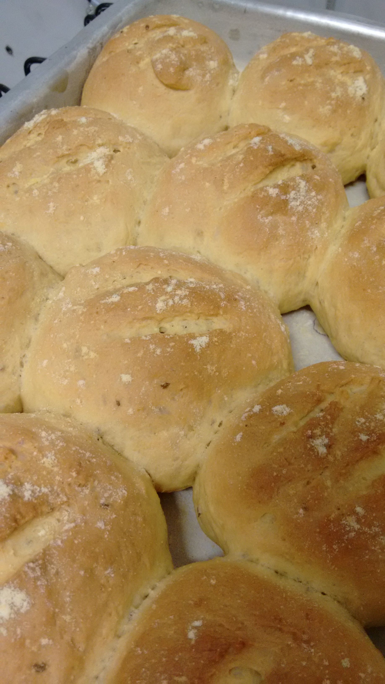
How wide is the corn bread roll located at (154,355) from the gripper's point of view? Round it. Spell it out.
Ten centimetres.
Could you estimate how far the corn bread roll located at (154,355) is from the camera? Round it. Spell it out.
Twenty-six centimetres.
